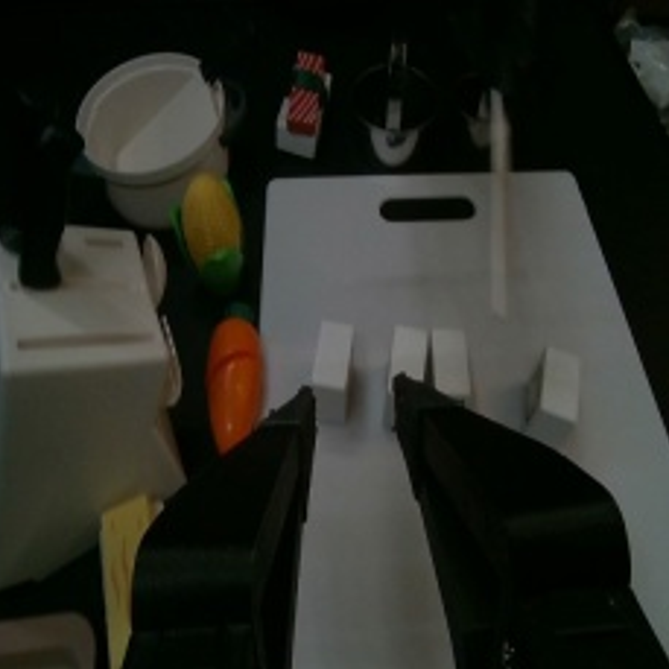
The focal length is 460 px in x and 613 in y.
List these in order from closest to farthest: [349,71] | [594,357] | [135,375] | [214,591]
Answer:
1. [214,591]
2. [135,375]
3. [594,357]
4. [349,71]

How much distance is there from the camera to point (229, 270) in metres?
0.392

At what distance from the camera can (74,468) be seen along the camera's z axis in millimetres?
265

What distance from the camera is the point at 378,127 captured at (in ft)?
1.539

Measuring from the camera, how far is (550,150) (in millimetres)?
486

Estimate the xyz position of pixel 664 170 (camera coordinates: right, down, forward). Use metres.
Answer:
(0.351, -0.131, 0.472)

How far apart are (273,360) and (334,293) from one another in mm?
72

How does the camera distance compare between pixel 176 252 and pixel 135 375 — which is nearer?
pixel 135 375

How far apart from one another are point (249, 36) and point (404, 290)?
360mm

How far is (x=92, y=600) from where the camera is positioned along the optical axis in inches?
11.68

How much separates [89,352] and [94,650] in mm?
142

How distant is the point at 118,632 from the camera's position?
261mm

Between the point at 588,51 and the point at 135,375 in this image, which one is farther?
the point at 588,51

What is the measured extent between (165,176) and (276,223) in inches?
4.04

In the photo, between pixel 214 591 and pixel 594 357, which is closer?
pixel 214 591

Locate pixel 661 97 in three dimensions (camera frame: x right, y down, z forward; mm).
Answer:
(393, -214, 532)

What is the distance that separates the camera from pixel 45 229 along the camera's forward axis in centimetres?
23.2

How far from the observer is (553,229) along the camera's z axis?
432 mm

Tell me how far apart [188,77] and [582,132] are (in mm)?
428

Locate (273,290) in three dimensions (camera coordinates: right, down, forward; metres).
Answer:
(-0.054, -0.029, 0.404)

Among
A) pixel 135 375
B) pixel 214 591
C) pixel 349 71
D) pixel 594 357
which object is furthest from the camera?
pixel 349 71

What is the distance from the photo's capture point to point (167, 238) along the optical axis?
17.09 inches

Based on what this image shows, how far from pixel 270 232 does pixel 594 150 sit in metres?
0.356
